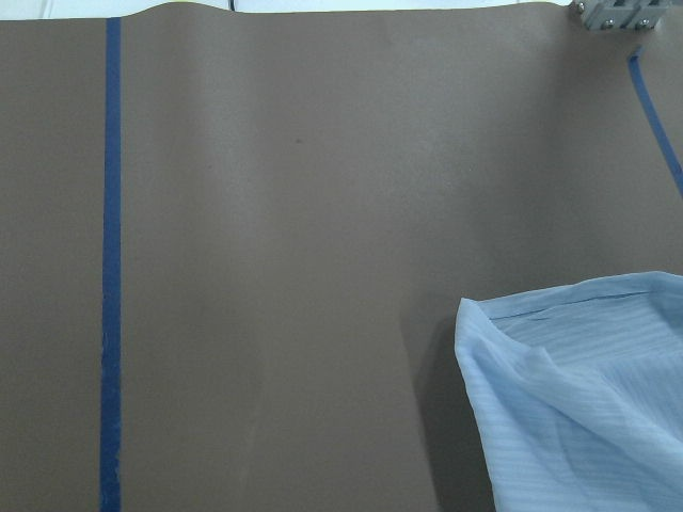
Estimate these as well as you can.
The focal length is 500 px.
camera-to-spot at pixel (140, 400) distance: 270 mm
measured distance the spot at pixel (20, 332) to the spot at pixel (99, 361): 47 mm
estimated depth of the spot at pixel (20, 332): 275 mm
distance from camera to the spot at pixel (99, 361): 275 mm
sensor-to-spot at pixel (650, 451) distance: 275 mm
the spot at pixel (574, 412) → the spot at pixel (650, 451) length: 49 mm
